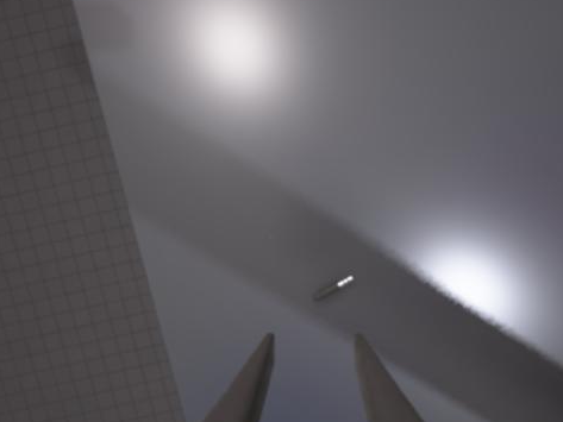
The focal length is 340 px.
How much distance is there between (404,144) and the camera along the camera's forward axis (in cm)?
26.9

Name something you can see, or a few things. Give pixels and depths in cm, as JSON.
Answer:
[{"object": "plug", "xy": [330, 289], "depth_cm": 27.7}]

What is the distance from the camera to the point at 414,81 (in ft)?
0.865

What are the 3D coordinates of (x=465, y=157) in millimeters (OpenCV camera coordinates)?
(154, -45, 264)

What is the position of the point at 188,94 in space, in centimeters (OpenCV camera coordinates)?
(-7.4, -9.6, 28.6)

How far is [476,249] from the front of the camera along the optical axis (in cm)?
26.8

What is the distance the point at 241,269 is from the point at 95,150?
3.262 feet

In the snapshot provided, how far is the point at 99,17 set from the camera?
0.947ft

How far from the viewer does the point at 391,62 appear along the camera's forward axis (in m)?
0.265

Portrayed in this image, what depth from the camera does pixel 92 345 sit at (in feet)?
3.788

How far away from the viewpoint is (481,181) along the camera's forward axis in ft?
0.865

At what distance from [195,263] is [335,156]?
0.149 m

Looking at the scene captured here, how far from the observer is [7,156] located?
113.3cm
